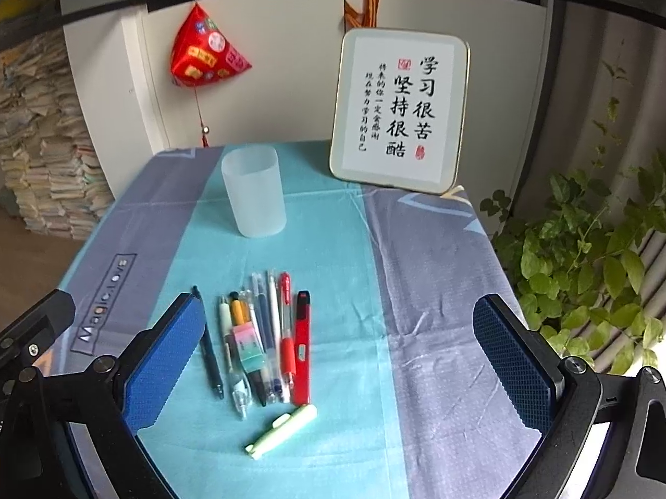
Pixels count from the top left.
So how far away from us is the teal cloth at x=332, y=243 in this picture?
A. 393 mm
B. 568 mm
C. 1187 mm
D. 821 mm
A
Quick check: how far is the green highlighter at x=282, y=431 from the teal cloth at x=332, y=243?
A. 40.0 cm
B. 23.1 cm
B
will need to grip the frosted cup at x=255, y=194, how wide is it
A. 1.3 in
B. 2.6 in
B
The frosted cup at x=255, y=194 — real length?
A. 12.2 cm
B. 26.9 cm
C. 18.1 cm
A
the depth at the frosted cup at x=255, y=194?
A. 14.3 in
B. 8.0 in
A
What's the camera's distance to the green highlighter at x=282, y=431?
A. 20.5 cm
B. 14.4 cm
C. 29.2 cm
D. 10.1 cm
A
